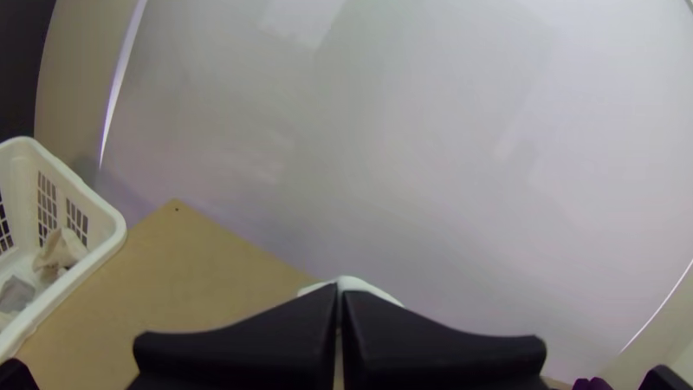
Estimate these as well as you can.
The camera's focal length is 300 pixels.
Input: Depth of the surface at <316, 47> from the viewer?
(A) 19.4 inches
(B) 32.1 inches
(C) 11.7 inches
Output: A
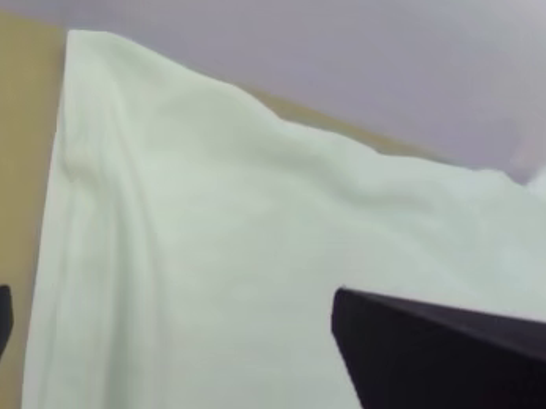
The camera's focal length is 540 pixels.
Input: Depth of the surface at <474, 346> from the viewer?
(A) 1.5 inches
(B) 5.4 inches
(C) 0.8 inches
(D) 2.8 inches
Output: D
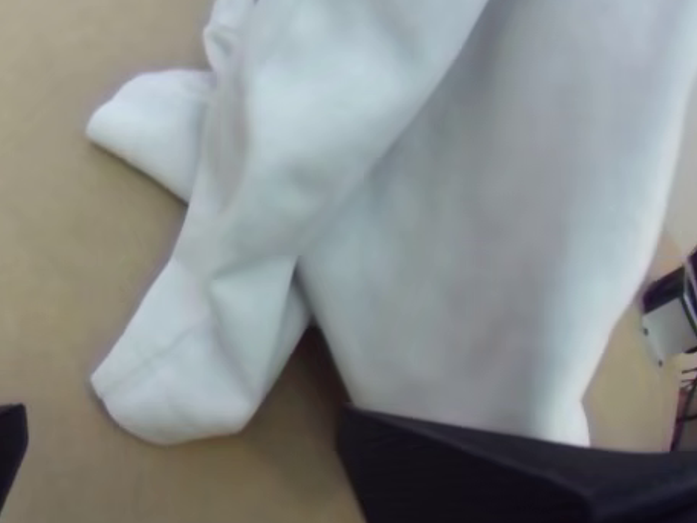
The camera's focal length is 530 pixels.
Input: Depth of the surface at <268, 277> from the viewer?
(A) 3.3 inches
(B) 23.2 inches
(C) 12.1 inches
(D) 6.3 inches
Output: D
